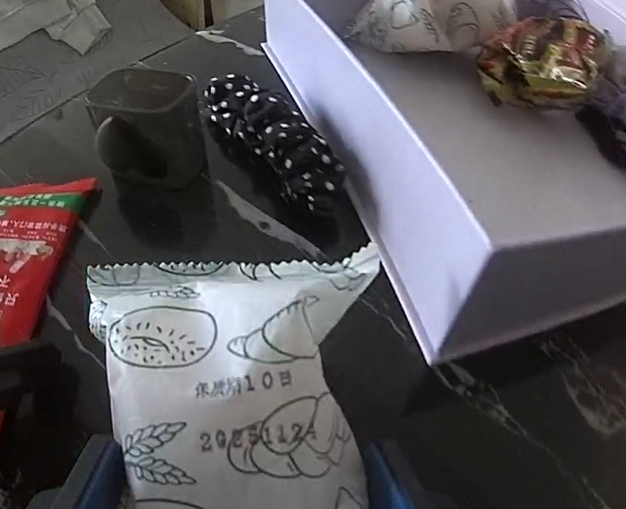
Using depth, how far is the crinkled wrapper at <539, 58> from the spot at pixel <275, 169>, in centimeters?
14.8
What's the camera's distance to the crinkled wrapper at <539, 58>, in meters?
0.216
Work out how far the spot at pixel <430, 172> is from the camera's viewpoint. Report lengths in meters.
0.136
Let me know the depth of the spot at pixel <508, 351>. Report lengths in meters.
0.166
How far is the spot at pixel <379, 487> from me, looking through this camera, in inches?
3.9
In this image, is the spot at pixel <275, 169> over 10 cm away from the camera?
yep
